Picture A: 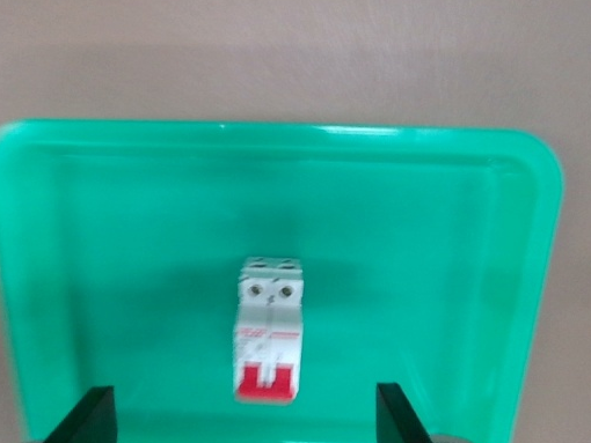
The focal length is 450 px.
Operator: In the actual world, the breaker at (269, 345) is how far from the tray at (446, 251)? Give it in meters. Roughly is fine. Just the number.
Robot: 0.14
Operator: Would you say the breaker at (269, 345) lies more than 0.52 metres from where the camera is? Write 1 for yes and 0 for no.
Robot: 0
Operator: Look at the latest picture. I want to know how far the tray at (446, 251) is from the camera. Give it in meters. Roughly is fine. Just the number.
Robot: 0.30
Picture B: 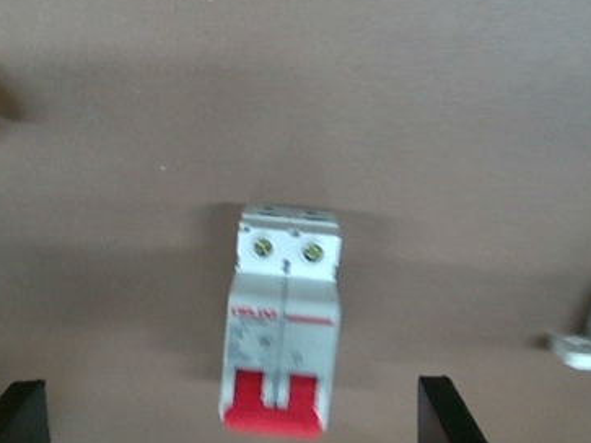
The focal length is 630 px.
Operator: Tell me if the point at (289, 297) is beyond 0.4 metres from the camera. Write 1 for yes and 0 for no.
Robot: 0
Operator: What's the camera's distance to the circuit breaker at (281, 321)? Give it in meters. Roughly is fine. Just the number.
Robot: 0.21
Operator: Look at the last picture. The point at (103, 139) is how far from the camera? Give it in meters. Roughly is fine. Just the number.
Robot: 0.25
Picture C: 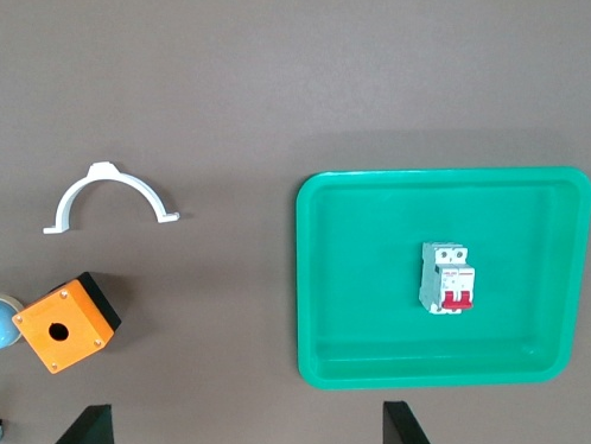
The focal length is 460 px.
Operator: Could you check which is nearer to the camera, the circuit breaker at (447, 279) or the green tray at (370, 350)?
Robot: circuit breaker
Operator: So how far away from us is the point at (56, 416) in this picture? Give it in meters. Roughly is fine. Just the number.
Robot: 0.57
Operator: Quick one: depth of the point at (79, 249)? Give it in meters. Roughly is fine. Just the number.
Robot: 0.53
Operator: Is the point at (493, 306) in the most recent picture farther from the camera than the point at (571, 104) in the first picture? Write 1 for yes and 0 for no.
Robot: 1
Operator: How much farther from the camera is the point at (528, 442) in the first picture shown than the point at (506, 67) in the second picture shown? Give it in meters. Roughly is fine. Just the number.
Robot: 0.10
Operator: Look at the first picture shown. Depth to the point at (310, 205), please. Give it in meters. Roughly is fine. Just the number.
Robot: 0.29
